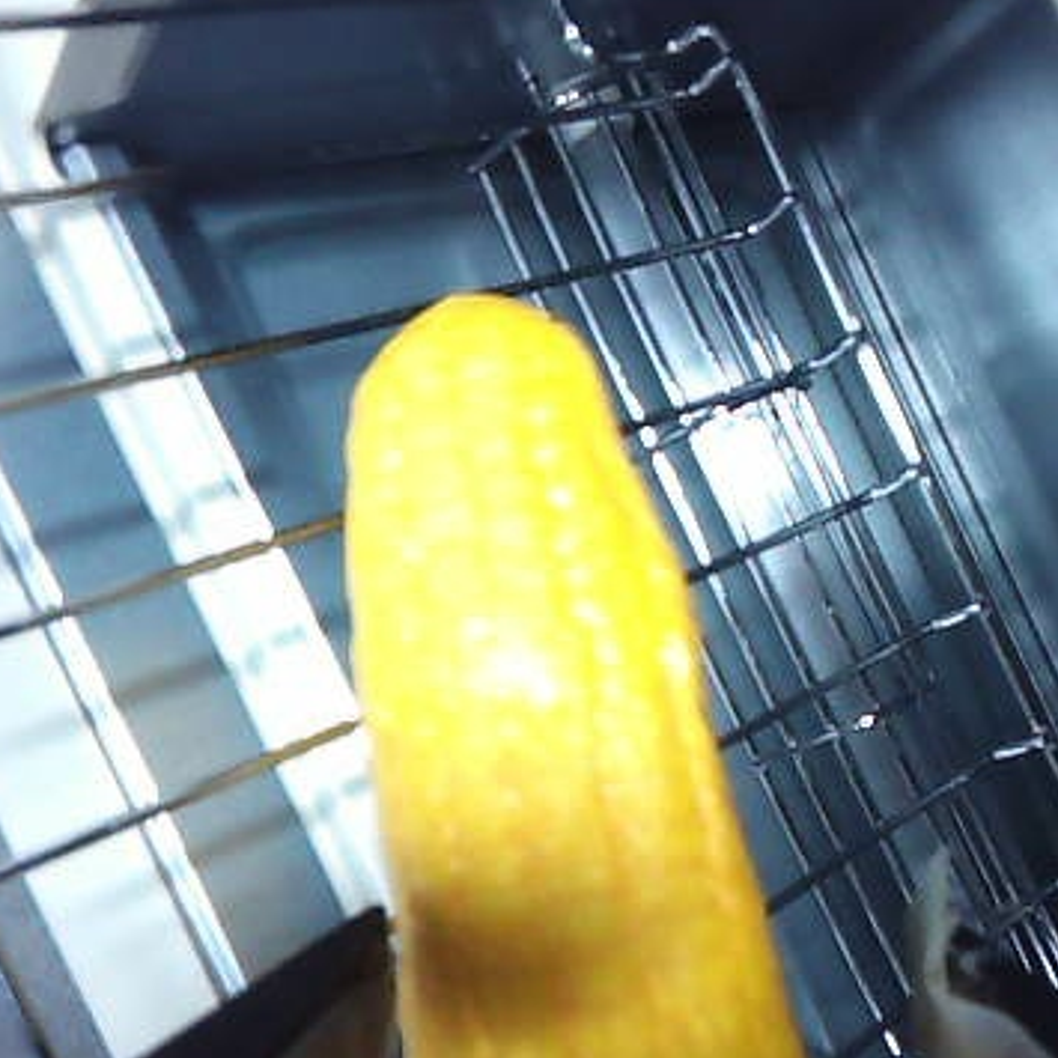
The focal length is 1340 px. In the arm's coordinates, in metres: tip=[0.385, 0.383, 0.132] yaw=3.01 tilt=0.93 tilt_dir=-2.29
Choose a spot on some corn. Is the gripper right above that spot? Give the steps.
Corn: at (567, 868)
Going straight down, the gripper lands at: (663, 943)
Gap right in the picture ≈ -0.015 m
Gap up in the picture ≈ 0.004 m
Picture right, in the arm's axes = (cos(yaw), sin(yaw)) = (cos(3.01), sin(3.01)) = (-0.991, 0.131)
Picture up, in the arm's axes = (-sin(yaw), cos(yaw)) = (-0.131, -0.991)
Move = gap right · picture right + gap up · picture up = -0.015 · (-0.991, 0.131) + 0.004 · (-0.131, -0.991) = (0.014, -0.006) m
Target = tip + move = (0.385, 0.383) + (0.014, -0.006) = (0.399, 0.377) m
Length of the move = √(0.014² + (-0.006)²) = 0.015 m
Lined up (within 0.02 m)? 0.015 < 0.02, so yes
